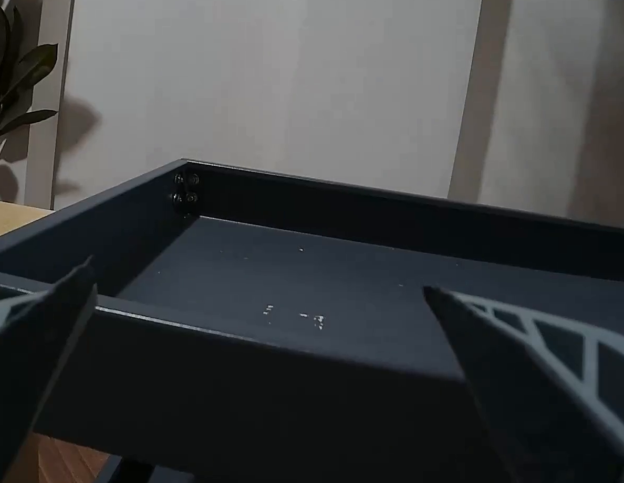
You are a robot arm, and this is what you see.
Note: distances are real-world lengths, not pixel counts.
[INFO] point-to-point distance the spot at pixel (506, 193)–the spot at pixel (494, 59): 0.4 meters.
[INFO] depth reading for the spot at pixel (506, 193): 1.7 meters.
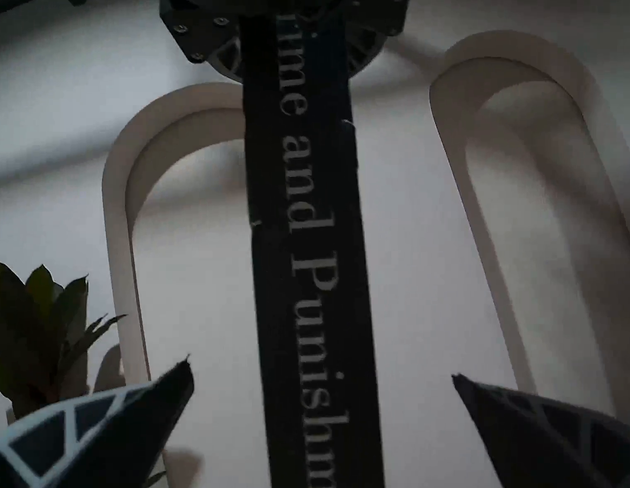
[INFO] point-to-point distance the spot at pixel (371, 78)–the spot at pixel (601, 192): 1.1 meters.
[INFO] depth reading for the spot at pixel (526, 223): 1.6 meters.
